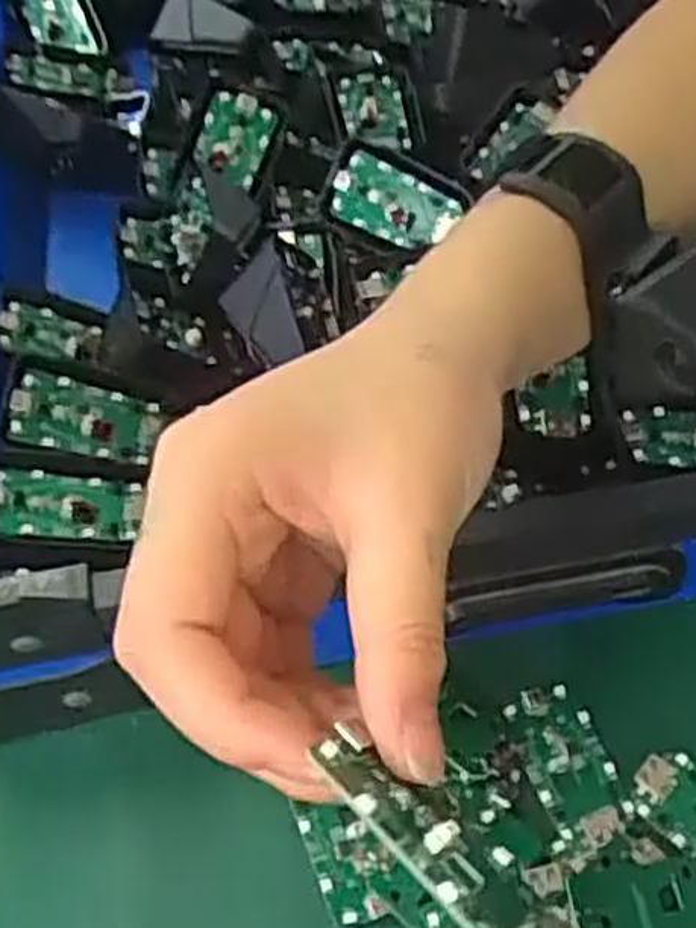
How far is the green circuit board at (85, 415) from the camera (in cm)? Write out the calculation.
Opposite edges: (5, 402), (160, 432)
Physical span ≈ 6.6 cm
Span in the image = √((160 − 5)² + (432 − 402)²) = 158 px
Focal length ≈ 1070 px
Distance from the camera = focal length × physical span ÷ span in the image = 1070 × 6.6 ÷ 158 = 44.7 cm
